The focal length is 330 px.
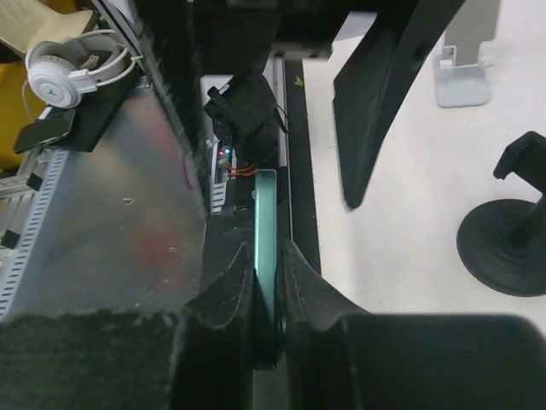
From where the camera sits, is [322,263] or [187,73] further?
[322,263]

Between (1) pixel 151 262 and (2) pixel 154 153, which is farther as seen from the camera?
(2) pixel 154 153

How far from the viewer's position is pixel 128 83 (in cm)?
72.1

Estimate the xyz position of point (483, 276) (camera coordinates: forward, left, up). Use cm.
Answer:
(36.0, -22.8, -7.3)

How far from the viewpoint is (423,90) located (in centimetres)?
51.1

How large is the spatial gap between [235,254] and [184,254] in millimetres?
80

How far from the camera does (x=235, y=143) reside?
0.469 m

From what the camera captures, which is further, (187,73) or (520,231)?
(520,231)

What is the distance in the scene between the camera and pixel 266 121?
0.455m

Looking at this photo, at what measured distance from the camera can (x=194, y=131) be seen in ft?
0.461

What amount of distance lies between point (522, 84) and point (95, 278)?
0.688 meters

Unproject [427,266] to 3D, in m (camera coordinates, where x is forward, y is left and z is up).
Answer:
(0.385, -0.179, -0.066)

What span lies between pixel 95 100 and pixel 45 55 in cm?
11.6

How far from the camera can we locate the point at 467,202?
408mm

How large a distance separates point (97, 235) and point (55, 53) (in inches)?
17.71

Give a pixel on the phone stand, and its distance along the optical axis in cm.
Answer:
(502, 248), 36.3 cm

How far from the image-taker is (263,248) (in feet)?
0.379

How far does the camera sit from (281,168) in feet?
1.675
